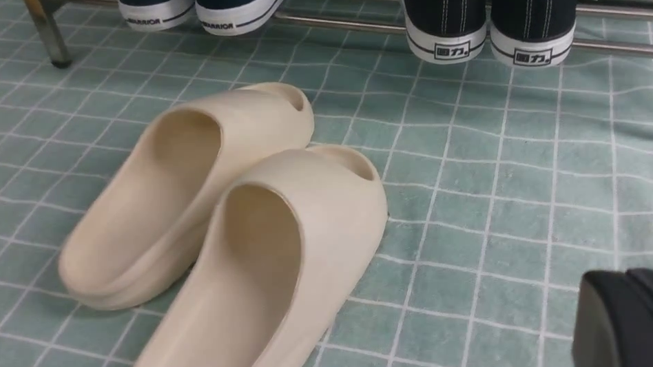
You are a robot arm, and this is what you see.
Input: Estimate depth: the point at 235,322. Give it in mm.
Output: Looks like 437 millimeters.
Input: Depth reading at the point at 162,263 (mm)?
Output: About 473 millimeters from the camera.
Input: which is nearer, the point at 120,155 or the point at 39,257
Output: The point at 39,257.
Input: Length of the straight line joining the point at 39,257 and the point at 120,155 (mm)?
Output: It's about 125 millimeters.
Input: Can you see whether the point at 305,95 or the point at 437,365 is farther from the camera?
Output: The point at 305,95, it's more distant.
Input: Report the depth value at the point at 624,96. Give it in mm.
Output: About 577 millimeters from the camera.
Input: If you stretched a string from the point at 305,95 straight to the point at 235,322, how long would it be (mm)?
Output: I get 250 millimeters.
Input: Report the point-to-point distance between the point at 162,263 and the point at 624,96. Give it in mm.
Output: About 440 millimeters apart.
